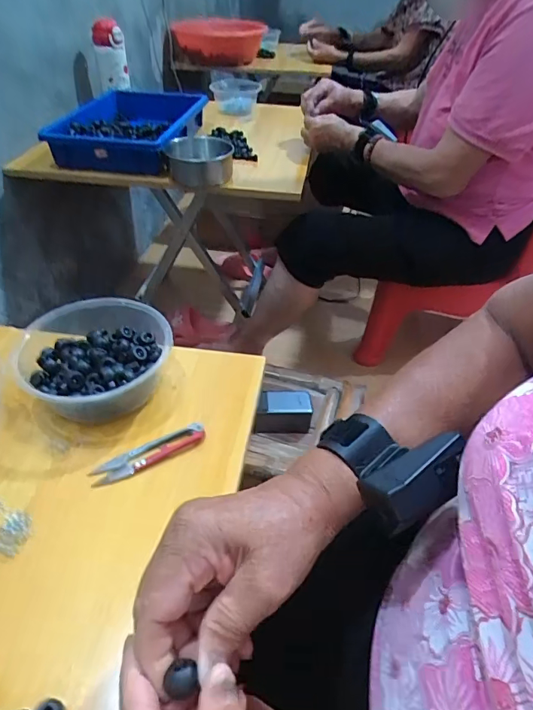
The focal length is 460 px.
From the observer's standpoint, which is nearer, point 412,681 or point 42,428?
point 412,681

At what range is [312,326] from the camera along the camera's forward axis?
52.53 inches

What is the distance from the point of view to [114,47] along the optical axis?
1001 mm

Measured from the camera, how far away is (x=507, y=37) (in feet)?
2.386

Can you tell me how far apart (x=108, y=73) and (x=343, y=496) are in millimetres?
1122

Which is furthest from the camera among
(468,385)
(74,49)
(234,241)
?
(234,241)

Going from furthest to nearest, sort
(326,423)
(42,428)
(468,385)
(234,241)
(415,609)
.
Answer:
(234,241) > (326,423) > (42,428) > (468,385) > (415,609)

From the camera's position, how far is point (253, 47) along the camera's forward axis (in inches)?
58.78

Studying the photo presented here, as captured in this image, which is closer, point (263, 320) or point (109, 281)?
point (263, 320)

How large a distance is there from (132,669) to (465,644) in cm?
16.0

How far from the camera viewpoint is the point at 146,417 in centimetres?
44.7

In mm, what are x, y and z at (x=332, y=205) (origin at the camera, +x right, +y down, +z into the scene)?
(181, -411, 1266)

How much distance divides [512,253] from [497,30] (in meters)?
0.406

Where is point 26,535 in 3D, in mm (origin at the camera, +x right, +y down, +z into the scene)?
(-183, 138, 351)

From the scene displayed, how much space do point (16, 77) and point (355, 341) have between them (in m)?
0.991

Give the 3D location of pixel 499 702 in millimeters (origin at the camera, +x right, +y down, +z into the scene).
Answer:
(91, 136, 179)

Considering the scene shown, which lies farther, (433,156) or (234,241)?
(234,241)

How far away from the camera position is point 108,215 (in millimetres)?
1364

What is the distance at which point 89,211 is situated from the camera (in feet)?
4.278

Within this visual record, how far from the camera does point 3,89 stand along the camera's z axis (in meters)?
0.877

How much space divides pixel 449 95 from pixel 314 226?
1.108 feet

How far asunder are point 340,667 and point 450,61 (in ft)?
3.471

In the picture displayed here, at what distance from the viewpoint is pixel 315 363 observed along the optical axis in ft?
4.067
